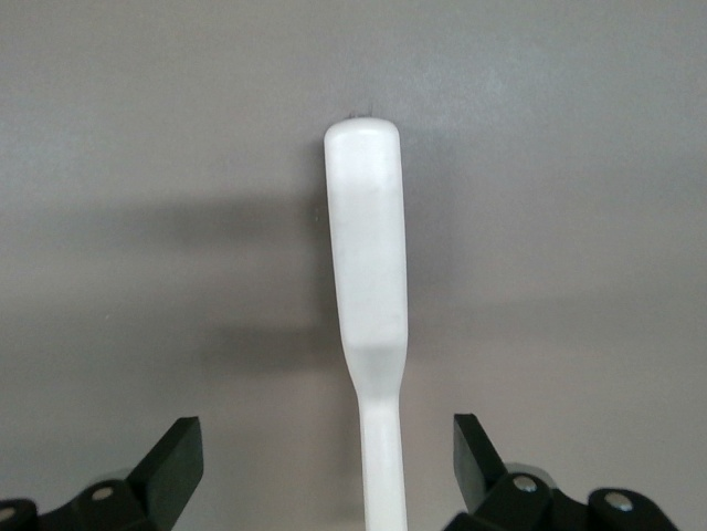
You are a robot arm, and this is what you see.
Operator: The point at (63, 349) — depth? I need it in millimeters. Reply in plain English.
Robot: Estimated at 285 millimeters.
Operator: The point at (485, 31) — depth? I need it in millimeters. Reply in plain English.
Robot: Estimated at 240 millimeters.
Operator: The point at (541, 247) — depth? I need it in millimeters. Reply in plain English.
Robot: Estimated at 273 millimeters.
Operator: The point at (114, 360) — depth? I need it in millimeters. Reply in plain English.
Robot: Estimated at 287 millimeters.
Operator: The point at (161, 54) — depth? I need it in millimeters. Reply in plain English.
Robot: Estimated at 241 millimeters.
